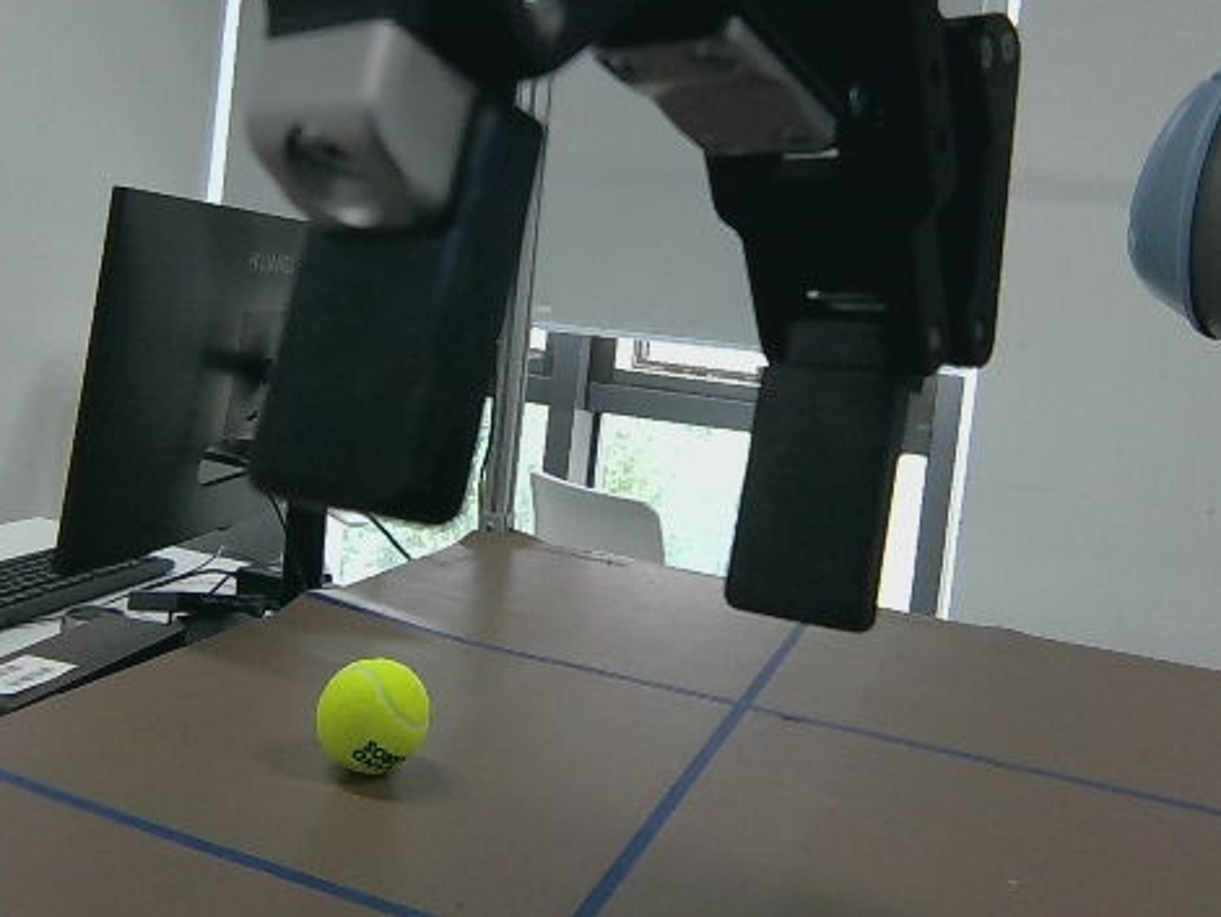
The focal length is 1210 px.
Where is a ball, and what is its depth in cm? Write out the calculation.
Location: (375, 702)
Opposite edges: (331, 757), (414, 675)
Apparent size = sqrt((414 - 331)**2 + (757 - 675)**2) = 117 px
Physical size ~ 6.7 cm
Distance from the camera = focal length * physical size / apparent size = 1210 * 6.7 / 117 = 69.3 cm
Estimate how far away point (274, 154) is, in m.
0.118
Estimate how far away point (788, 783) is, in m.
0.782
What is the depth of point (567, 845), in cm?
66.9
